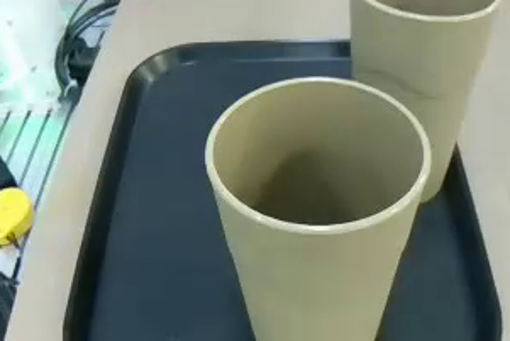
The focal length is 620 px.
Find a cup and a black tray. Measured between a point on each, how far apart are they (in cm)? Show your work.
Cup: at (432, 34), depth: about 30.2 cm
Black tray: at (156, 290), depth: about 37.6 cm
Difference in the image plane: about 21.3 cm
Depth difference = 37.6 - 30.2 = 7.4 cm
Straight-line distance = sqrt(difference in the image plane^2 + depth difference^2) = sqrt(21.3^2 + 7.4^2) = 22.5 cm
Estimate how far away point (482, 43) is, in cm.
32.2
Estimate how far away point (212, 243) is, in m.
0.402
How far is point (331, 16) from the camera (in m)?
0.586
